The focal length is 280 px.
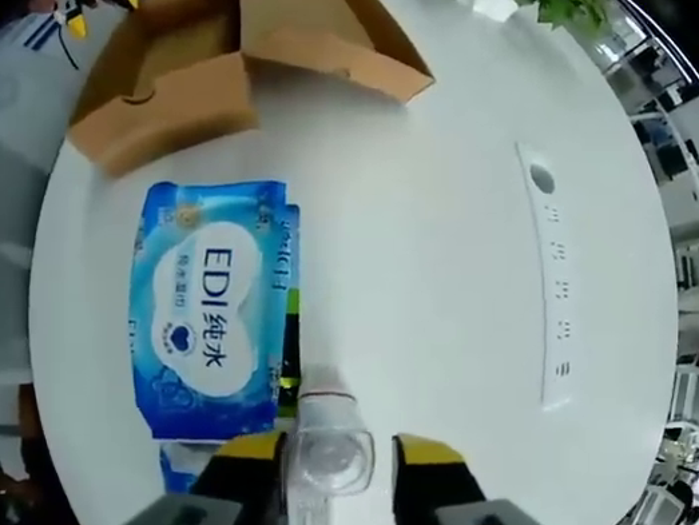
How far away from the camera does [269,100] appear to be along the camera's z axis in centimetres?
23.3

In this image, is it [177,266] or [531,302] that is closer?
[177,266]

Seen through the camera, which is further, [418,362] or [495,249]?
[495,249]

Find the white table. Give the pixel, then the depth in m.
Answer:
[460, 239], 0.229 m

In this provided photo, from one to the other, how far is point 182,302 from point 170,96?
14.9cm

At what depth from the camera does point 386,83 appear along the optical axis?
202mm

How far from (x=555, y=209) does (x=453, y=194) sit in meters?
0.14

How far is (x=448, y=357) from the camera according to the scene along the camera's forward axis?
0.21 meters

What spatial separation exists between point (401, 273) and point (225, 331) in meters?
0.13

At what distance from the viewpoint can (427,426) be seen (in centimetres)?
19.4

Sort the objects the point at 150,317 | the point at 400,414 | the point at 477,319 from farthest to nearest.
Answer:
the point at 477,319 → the point at 400,414 → the point at 150,317

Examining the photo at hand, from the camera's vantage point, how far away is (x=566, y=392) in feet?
0.72

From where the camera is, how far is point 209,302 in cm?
15.6

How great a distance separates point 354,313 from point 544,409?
22.8 centimetres

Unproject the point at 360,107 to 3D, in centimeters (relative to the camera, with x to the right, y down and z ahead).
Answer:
(1.1, -15.1, 24.4)

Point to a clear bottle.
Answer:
(328, 461)

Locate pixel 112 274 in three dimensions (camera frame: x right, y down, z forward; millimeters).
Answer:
(-204, 1, 182)

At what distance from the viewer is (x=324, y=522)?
115mm

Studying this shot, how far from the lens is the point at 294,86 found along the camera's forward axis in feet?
0.79
